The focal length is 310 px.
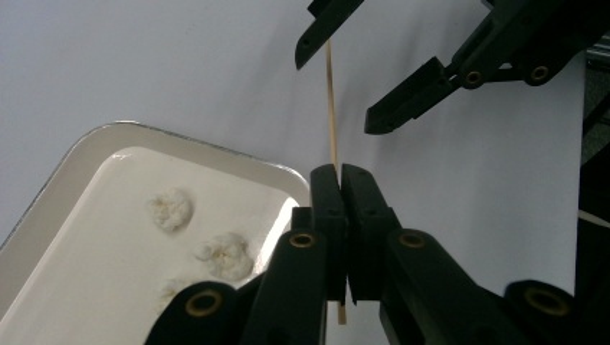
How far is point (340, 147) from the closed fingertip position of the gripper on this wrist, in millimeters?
78

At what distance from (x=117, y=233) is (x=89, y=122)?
84 mm

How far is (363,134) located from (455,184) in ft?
0.193

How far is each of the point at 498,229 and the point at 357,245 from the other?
12.3 cm

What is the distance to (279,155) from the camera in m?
0.188

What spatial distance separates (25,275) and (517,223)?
0.263 meters

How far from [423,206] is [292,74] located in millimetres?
119

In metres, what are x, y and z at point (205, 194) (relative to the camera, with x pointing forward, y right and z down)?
(0.179, -0.057, 0.013)

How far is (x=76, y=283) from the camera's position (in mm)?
165

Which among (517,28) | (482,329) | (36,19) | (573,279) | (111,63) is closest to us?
(482,329)

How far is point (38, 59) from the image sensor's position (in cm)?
23.2

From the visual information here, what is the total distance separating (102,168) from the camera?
19.0 cm

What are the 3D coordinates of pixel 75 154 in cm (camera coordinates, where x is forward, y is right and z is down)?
(17.8, -13.2, -1.0)

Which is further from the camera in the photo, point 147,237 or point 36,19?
point 36,19

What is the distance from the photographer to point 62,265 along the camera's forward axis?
0.556 feet

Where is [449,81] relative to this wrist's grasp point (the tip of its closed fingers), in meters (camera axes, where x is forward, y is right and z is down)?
(0.013, 0.049, -0.045)

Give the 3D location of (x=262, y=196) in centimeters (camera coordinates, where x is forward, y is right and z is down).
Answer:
(17.6, -2.4, 1.3)

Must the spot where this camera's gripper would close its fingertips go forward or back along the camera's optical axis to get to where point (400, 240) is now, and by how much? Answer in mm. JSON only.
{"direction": "back", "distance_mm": 44}

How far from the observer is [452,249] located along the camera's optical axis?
0.525 ft

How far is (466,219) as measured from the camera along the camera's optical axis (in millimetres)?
165

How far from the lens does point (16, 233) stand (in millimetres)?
161

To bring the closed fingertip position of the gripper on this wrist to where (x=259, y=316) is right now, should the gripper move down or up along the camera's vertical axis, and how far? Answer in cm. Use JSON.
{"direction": "down", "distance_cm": 1.6}

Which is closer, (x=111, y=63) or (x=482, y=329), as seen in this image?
(x=482, y=329)

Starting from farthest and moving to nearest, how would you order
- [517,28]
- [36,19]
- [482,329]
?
[36,19], [517,28], [482,329]

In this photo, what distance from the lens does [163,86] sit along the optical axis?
21.4 centimetres

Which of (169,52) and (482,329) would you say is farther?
(169,52)

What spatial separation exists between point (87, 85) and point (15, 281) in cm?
13.1
